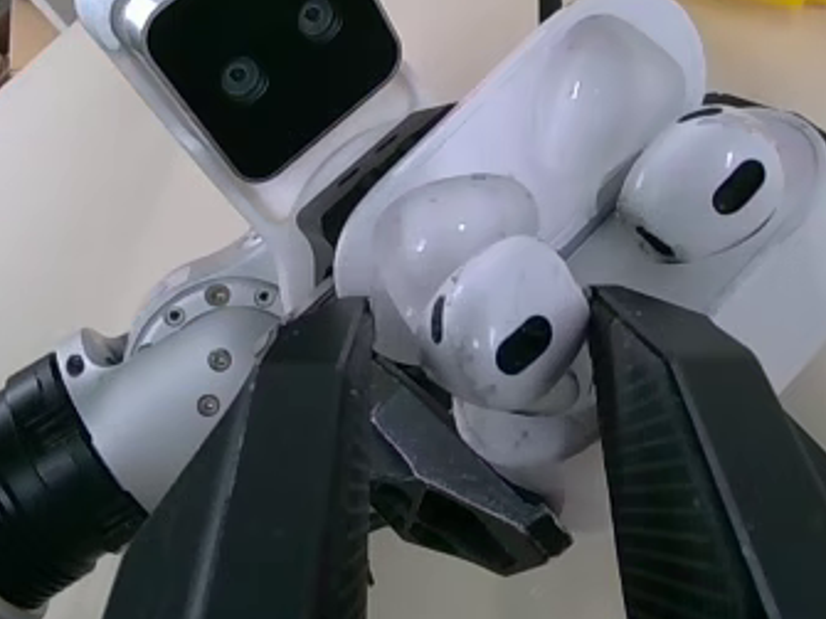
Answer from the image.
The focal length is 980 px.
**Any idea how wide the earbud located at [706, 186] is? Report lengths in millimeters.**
18mm

